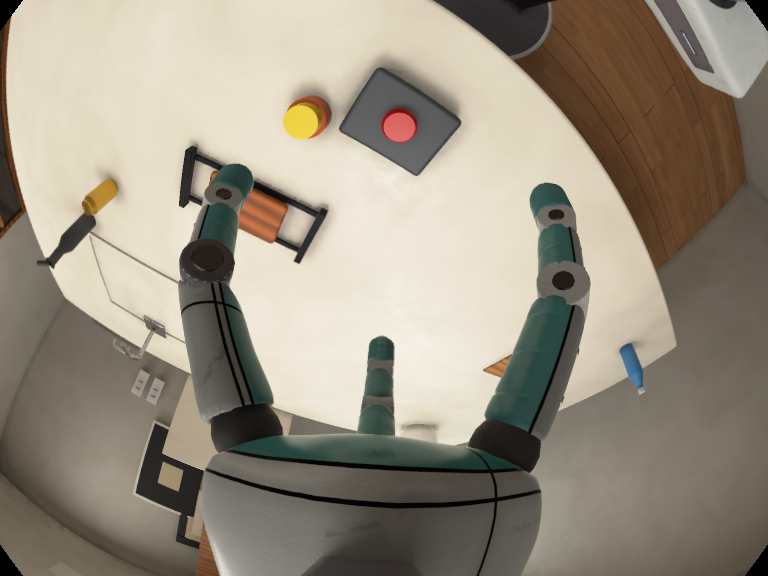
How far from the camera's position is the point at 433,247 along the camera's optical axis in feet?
1.915

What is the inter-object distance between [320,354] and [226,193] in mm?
939

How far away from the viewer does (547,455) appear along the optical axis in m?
1.908

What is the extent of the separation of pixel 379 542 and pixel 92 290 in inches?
65.60

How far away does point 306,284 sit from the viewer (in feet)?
2.280

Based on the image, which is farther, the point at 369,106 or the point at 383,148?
the point at 383,148

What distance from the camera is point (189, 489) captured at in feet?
4.886

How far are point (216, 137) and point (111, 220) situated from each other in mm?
544

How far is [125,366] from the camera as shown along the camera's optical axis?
1.749m

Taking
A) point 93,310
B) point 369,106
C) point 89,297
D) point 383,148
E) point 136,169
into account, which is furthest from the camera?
point 93,310

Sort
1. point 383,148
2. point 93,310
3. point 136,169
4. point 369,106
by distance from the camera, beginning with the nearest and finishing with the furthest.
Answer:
1. point 369,106
2. point 383,148
3. point 136,169
4. point 93,310

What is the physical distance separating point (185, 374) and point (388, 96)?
2.846m

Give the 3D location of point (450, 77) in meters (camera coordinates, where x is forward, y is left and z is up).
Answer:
(0.334, -0.102, 0.323)

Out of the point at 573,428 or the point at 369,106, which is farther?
the point at 573,428

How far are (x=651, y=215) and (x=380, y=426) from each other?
2334 millimetres

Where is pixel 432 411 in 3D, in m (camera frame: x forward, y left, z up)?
(1.343, -0.254, -0.646)

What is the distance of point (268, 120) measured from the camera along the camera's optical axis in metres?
0.396

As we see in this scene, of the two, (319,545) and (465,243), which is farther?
(465,243)

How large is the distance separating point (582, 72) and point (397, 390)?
1.786 metres

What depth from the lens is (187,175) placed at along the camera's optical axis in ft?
1.438

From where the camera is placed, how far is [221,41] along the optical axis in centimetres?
27.6

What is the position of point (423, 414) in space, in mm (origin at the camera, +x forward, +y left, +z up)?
(1385, -213, -682)

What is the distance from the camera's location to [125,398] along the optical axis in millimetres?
1604
